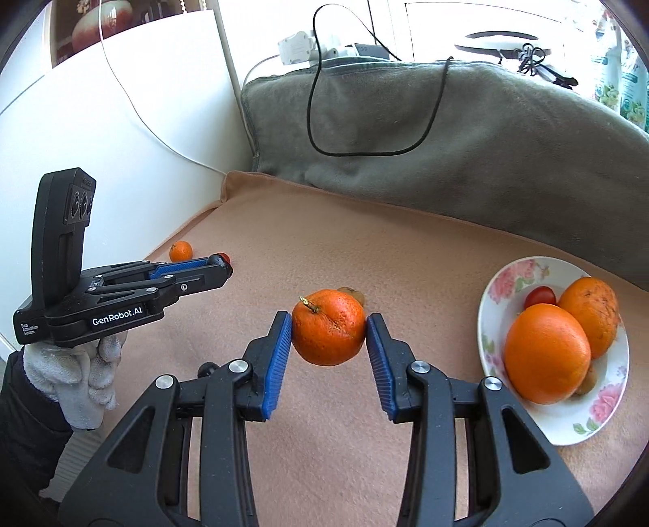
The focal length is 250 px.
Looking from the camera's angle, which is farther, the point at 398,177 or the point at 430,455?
the point at 398,177

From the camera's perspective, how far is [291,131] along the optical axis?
0.352 meters

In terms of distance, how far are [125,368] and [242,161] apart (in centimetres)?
40.6

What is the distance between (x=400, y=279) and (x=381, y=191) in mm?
118

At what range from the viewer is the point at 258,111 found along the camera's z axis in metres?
0.358

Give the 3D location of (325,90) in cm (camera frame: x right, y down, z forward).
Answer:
(0.0, -19.7, 25.1)

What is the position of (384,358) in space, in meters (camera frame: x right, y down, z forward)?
(0.021, 0.037, 0.083)

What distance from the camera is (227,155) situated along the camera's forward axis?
1.360 ft

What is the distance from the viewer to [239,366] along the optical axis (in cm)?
7.4

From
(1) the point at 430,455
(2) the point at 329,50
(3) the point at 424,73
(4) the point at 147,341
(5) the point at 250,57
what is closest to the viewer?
(1) the point at 430,455

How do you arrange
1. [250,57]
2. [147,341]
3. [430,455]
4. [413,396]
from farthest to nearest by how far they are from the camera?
[250,57], [147,341], [413,396], [430,455]

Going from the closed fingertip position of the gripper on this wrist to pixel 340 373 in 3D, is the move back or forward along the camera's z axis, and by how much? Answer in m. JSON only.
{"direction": "forward", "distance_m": 0.050}

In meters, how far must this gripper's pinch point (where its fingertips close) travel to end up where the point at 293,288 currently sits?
0.131

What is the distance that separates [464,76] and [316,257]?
254mm

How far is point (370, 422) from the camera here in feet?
0.476

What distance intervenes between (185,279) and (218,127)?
0.342m

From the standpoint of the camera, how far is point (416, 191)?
26.3 cm

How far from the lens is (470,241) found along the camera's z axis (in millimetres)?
244

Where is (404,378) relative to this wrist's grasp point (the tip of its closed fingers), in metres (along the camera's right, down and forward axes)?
(0.024, 0.003, -0.058)

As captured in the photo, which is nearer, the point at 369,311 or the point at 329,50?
the point at 369,311

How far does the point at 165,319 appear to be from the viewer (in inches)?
9.71

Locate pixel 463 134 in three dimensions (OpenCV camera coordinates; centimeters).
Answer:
(13.4, -11.8, 19.6)

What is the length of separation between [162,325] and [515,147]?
1.362ft

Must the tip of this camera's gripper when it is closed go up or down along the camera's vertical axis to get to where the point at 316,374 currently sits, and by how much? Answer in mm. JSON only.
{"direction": "down", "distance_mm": 57}

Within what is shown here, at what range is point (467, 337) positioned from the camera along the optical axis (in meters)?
0.177

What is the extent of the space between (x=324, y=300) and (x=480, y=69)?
0.825 feet

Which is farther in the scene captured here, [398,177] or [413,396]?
[398,177]
